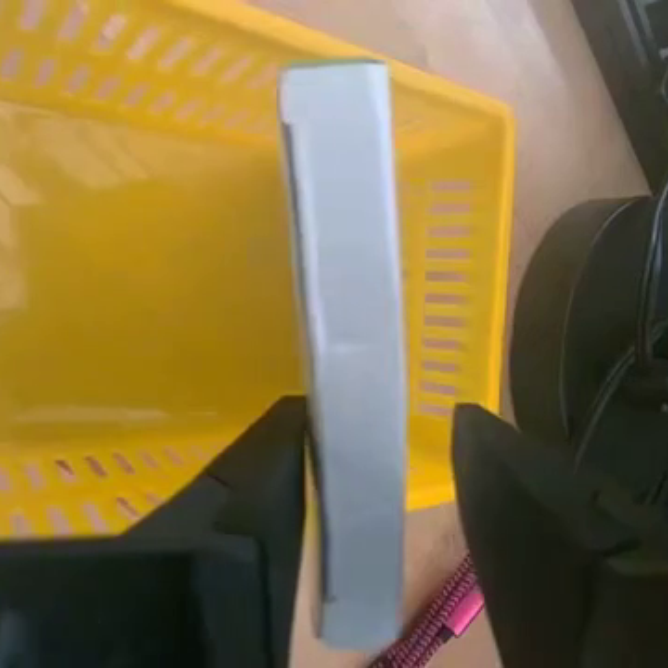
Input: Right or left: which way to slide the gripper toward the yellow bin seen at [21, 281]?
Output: left
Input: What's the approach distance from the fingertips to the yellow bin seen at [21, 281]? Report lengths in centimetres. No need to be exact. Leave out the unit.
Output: 5
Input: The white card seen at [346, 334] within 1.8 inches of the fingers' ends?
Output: yes
